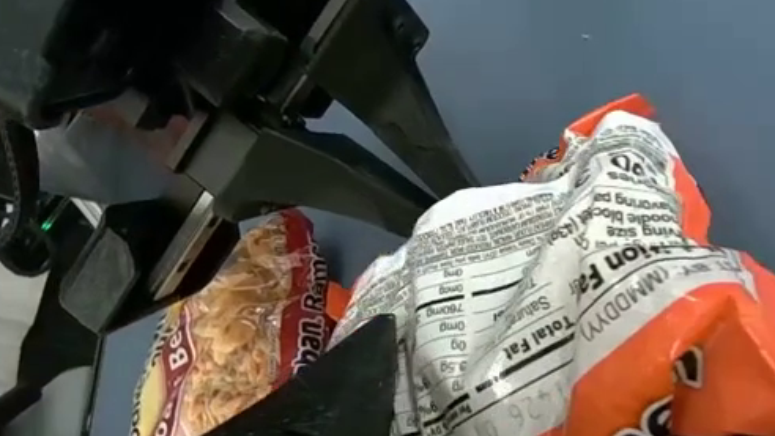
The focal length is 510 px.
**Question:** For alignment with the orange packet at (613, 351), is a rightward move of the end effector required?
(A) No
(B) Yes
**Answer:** B

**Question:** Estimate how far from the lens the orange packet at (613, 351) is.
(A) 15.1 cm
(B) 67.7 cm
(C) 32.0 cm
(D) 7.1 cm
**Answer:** D

